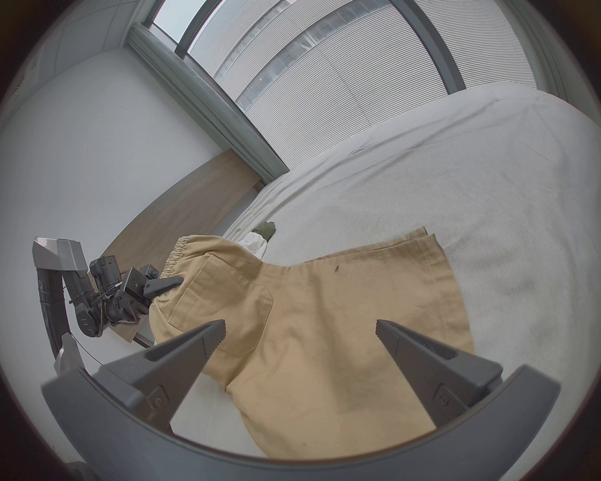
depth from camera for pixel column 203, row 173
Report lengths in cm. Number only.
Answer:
101.7
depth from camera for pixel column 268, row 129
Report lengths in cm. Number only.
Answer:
111.6
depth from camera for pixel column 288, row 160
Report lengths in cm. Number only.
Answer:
126.2
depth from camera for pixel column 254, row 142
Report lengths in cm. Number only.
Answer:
112.2
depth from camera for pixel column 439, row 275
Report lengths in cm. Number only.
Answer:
13.0
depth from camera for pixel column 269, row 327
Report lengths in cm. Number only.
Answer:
23.4
